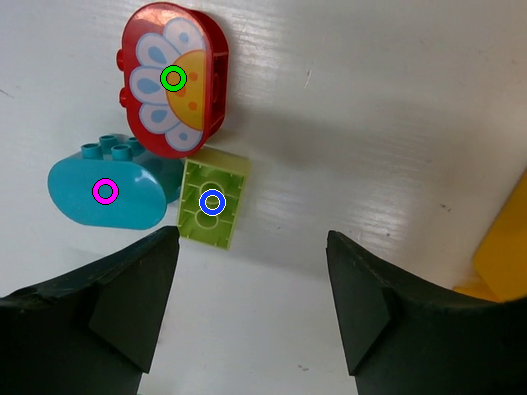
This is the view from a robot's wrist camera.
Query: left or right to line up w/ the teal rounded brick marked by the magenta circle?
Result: left
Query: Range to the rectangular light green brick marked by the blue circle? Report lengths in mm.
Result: 168
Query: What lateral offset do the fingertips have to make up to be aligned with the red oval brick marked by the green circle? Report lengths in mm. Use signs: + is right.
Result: -32
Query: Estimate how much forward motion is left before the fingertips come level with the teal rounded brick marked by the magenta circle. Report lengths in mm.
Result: 23
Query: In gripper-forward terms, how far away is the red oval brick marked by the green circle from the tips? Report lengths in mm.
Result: 43
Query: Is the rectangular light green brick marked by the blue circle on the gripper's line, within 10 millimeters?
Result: no
